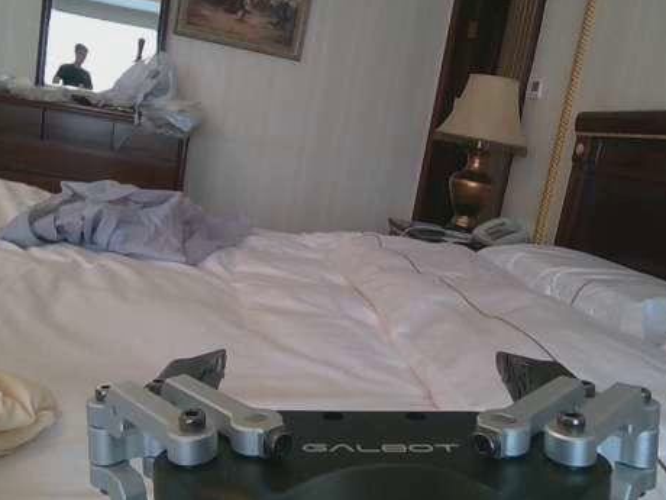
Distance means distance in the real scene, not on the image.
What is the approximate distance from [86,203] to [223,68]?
2554 millimetres

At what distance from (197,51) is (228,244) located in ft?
8.02

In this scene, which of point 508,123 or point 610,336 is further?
point 508,123

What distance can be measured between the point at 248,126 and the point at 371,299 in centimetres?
277.4

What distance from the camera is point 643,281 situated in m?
1.61

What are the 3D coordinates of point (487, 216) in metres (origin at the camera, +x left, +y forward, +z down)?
(-0.751, 2.761, -0.164)

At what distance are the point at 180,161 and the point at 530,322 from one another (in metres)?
2.58

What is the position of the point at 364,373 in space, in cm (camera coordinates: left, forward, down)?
(-4.3, 79.3, 17.0)

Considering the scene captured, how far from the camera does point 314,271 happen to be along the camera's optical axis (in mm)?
1363

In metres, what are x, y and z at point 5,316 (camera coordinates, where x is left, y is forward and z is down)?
(0.442, 0.766, 0.090)

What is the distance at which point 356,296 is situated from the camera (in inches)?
45.33

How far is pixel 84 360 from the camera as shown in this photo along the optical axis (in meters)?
0.69

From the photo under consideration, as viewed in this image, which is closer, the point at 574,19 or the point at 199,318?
the point at 199,318

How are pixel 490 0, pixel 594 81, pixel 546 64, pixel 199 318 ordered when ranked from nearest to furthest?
pixel 199 318, pixel 594 81, pixel 546 64, pixel 490 0

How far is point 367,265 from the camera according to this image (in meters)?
1.34

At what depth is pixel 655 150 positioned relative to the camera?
5.959 feet

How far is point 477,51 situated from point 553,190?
1.67 meters

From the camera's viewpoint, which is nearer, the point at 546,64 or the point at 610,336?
the point at 610,336

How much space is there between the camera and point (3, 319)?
2.481 ft

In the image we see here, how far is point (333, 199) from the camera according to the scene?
3891 millimetres

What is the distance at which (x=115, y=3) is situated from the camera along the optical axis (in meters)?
3.31

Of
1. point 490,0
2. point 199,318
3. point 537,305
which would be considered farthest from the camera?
point 490,0

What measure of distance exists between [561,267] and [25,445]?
153.7cm
